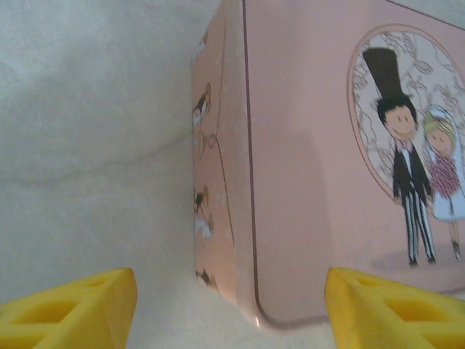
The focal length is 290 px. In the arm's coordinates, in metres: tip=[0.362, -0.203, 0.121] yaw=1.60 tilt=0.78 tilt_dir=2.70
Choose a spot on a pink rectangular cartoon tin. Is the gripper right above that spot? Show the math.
Pink rectangular cartoon tin: at (305, 167)
Where the gripper would land: (164, 262)
Error right in the image ~ 0.044 m
Error up in the image ~ 0.046 m
Image right, in the arm's axes = (cos(yaw), sin(yaw)) = (cos(1.60), sin(1.60)) = (-0.029, 1.000)
Image up, in the arm's axes = (-sin(yaw), cos(yaw)) = (-1.000, -0.029)
Move = error right * image right + error up * image up = 0.044 * (-0.029, 1.000) + 0.046 * (-1.000, -0.029) = (-0.047, 0.043) m
Target = tip + move = (0.362, -0.203) + (-0.047, 0.043) = (0.315, -0.160) m
Length of the move = sqrt((-0.047)**2 + 0.043**2) = 0.064 m
Lined up (within 0.02 m)? 0.064 >= 0.02, so no
